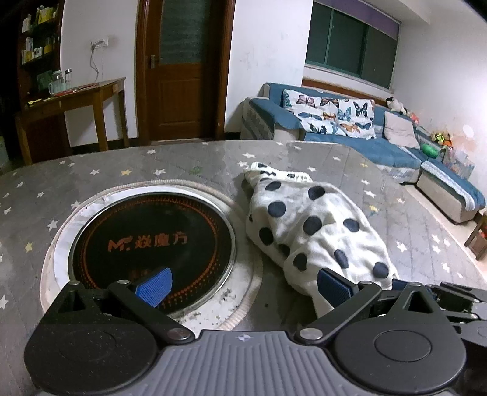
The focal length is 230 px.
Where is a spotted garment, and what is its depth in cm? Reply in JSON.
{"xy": [306, 226], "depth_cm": 23.4}
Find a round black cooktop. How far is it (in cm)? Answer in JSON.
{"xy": [141, 234], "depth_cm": 29.3}
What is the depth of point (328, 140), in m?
1.742
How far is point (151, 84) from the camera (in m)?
1.844
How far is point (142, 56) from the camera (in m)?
1.507
